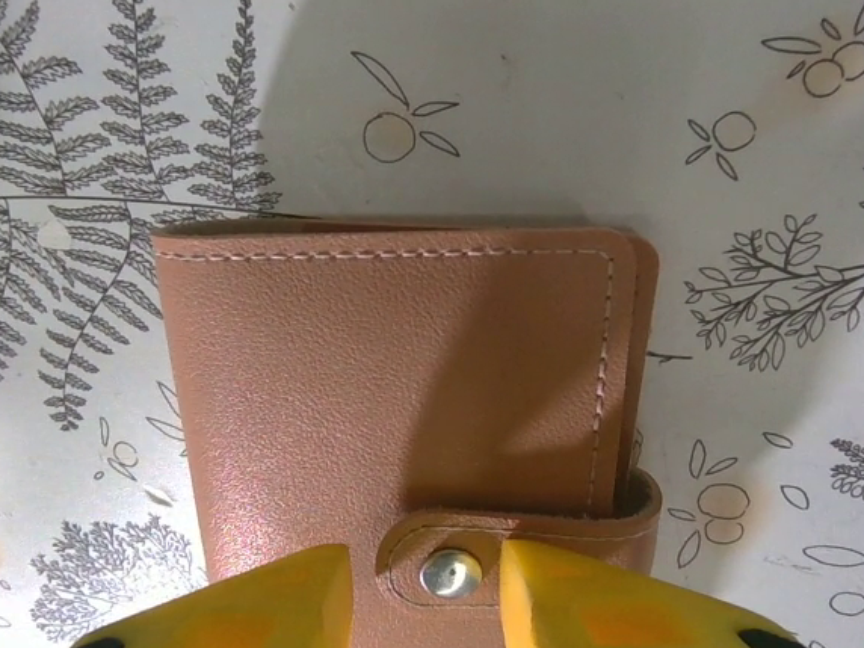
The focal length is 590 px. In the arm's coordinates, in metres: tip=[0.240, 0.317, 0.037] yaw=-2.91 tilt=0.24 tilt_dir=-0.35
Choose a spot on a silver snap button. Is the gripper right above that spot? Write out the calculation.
Silver snap button: pixel (459, 571)
Where the gripper would land: (427, 571)
Gap right in the picture ≈ 0.006 m
Gap up in the picture ≈ 0.002 m
Picture right, in the arm's axes = (cos(yaw), sin(yaw)) = (cos(-2.91), sin(-2.91)) = (-0.973, -0.230)
Picture up, in the arm's axes = (-sin(yaw), cos(yaw)) = (0.230, -0.973)
Move = gap right × picture right + gap up × picture up = 0.006 × (-0.973, -0.230) + 0.002 × (0.230, -0.973) = (-0.005, -0.003) m
Target = tip + move = (0.240, 0.317) + (-0.005, -0.003) = (0.235, 0.314) m
Distance to move = √((-0.005)² + (-0.003)²) = 0.006 m
Lined up (within 0.02 m)? 0.006 < 0.02, so yes
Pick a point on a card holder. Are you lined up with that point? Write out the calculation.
Card holder: pixel (402, 378)
Where the gripper would land: (427, 571)
Gap right in the picture ≈ -0.004 m
Gap up in the picture ≈ 0.032 m
Picture right, in the arm's axes = (cos(yaw), sin(yaw)) = (cos(-2.91), sin(-2.91)) = (-0.973, -0.230)
Picture up, in the arm's axes = (-sin(yaw), cos(yaw)) = (0.230, -0.973)
Move = gap right × picture right + gap up × picture up = -0.004 × (-0.973, -0.230) + 0.032 × (0.230, -0.973) = (0.011, -0.030) m
Target = tip + move = (0.240, 0.317) + (0.011, -0.030) = (0.251, 0.287) m
Distance to move = √(0.011² + (-0.030)²) = 0.032 m
Lined up (within 0.02 m)? 0.032 ≥ 0.02, so no
